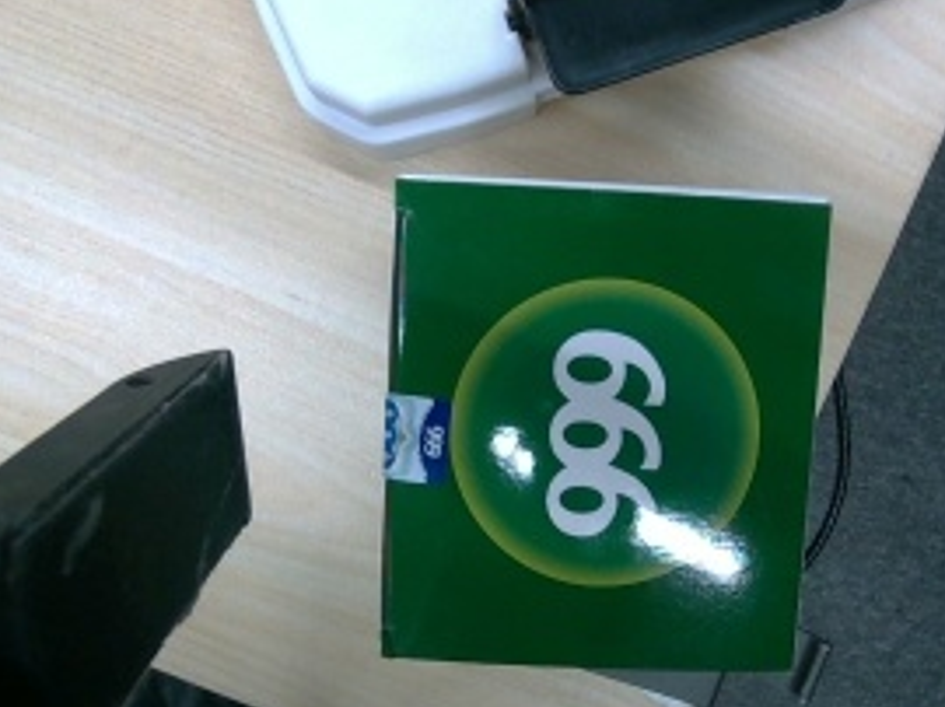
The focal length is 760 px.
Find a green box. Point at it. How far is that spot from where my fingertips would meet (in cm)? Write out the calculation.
Where the fingertips would meet: at (604, 369), depth ≈ 11.2 cm
Green box: at (610, 306), depth ≈ 13.0 cm
Forward = object depth - fingertip depth = 13.0 - 11.2 = 1.8 cm
Right of the fingertips ≈ 0.2 cm
Down from the fingertips ≈ -1.0 cm
Distance = sqrt(forward^2 + right^2 + down^2) = sqrt(1.8^2 + 0.2^2 + (-1.0)^2) = 2.1 cm
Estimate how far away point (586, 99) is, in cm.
20.3
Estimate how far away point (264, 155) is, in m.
0.20
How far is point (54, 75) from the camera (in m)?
0.20
